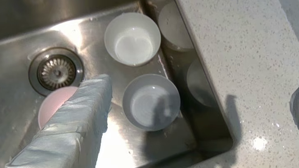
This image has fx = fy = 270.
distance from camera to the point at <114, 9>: 26.7 inches
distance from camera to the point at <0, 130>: 24.4 inches
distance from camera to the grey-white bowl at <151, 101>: 24.6 inches
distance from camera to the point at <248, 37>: 16.5 inches
